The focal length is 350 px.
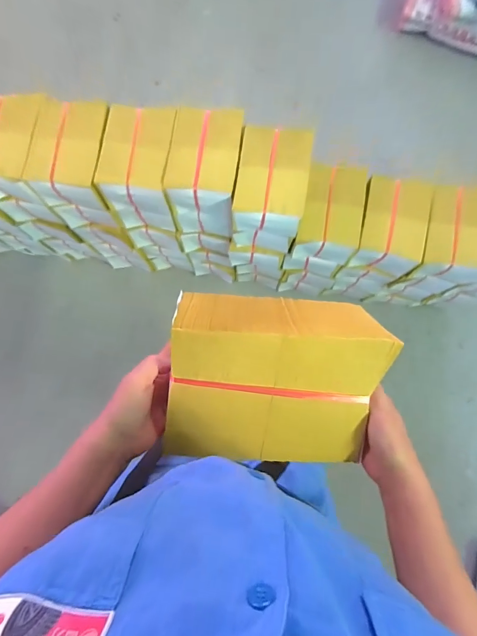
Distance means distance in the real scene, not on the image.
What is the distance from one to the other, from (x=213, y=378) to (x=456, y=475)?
1243 mm

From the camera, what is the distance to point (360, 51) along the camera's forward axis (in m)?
1.497

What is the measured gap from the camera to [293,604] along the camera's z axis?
19.4 centimetres

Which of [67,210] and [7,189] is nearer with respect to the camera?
[7,189]

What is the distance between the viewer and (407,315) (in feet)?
4.149

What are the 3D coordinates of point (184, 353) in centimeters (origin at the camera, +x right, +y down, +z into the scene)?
(-5.5, 3.5, 35.6)

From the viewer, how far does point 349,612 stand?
0.210m

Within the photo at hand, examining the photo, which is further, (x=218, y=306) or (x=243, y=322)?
(x=218, y=306)

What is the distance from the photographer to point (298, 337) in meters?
0.355

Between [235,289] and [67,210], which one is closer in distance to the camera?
[67,210]

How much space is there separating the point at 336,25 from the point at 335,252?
46.80 inches

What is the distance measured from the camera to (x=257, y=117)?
156.6 cm

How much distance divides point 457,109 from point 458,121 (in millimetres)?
47

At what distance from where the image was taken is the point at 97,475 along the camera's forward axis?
35.6 cm

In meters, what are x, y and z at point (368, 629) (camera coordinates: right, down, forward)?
(0.076, 0.181, 0.206)

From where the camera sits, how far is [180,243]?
1053 mm

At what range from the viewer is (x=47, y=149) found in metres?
0.827

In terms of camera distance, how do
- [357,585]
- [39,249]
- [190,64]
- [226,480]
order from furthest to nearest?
[190,64]
[39,249]
[226,480]
[357,585]

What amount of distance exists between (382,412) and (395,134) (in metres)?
1.678

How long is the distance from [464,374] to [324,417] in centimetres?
108.6

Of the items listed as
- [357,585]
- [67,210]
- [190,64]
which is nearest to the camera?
[357,585]

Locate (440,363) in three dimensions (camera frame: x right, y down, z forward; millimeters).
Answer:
(710, 161, 1243)

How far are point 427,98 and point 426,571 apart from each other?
181.9 centimetres
